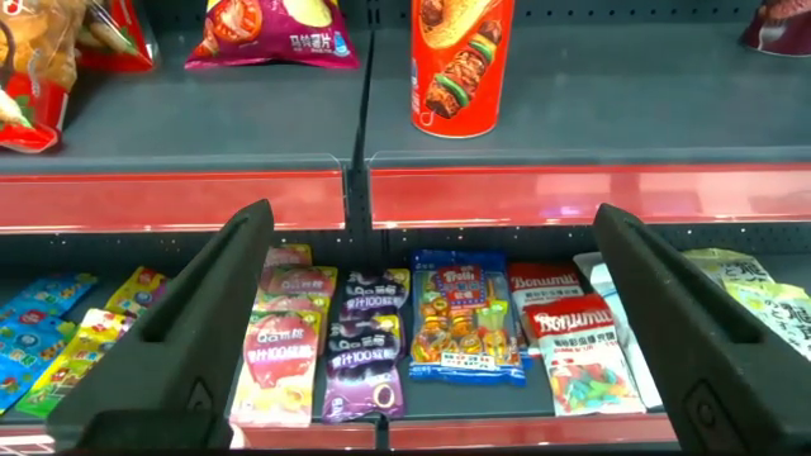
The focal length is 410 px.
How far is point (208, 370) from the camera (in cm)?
8.1
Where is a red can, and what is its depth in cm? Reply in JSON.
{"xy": [460, 27], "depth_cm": 24.3}
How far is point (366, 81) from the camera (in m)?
0.382
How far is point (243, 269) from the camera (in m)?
0.102
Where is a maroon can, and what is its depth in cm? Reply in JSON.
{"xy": [778, 31], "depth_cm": 40.2}
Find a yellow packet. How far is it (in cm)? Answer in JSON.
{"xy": [103, 328], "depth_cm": 64.9}
